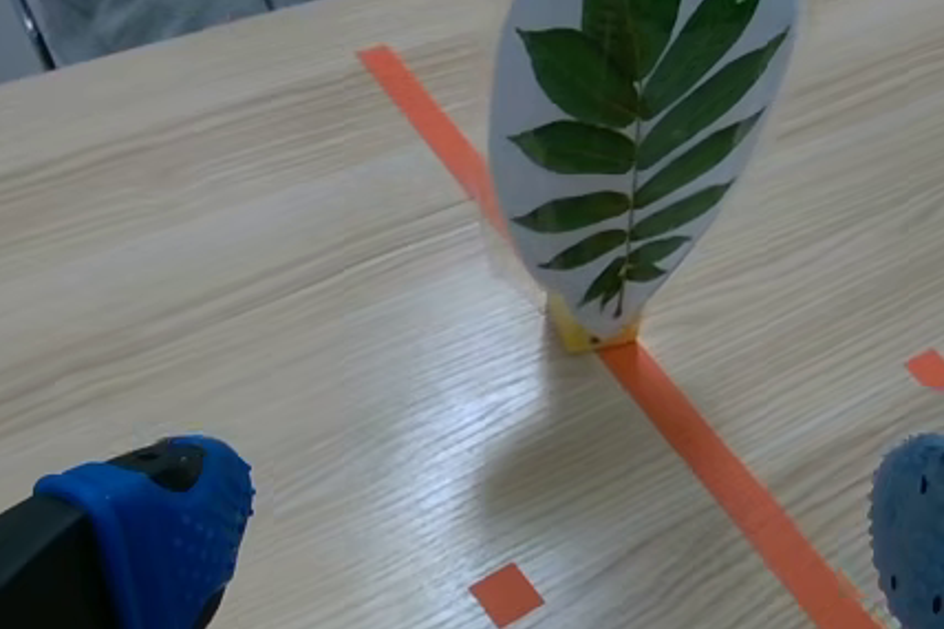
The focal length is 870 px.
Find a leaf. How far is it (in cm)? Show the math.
Pixel: (581, 80)
Opposite edges: (552, 98), (601, 53)
Apparent size = √((601 - 552)² + (98 - 53)²) = 67 px
Physical size ≈ 1.9 cm
Distance = focal length · physical size / apparent size = 870 · 1.9 / 67 = 24.7 cm
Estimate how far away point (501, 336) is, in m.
0.38
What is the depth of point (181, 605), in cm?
10.1
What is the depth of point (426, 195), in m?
0.43
